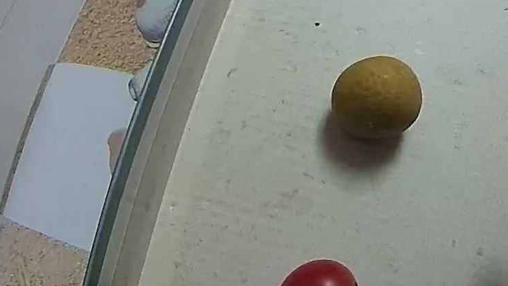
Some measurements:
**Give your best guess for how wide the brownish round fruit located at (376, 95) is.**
Probably around 1.1 inches.

